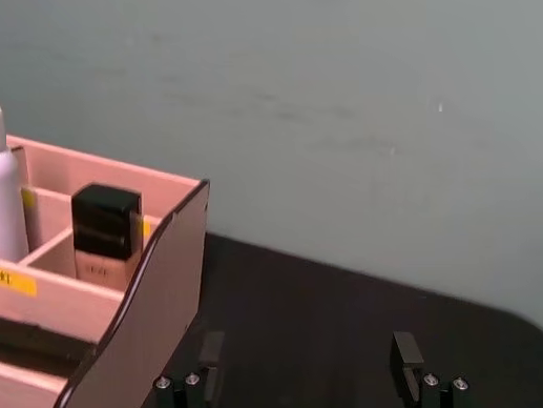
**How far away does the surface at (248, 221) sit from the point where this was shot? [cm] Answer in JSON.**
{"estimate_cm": 52.6}

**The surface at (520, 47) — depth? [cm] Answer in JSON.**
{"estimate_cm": 38.0}

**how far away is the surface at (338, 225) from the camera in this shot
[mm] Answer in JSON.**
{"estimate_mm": 498}

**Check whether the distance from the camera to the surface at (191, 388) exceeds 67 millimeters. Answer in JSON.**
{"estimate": true}

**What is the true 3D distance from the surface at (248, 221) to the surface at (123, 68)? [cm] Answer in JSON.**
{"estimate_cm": 23.1}

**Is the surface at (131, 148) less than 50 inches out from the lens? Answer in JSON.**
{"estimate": true}

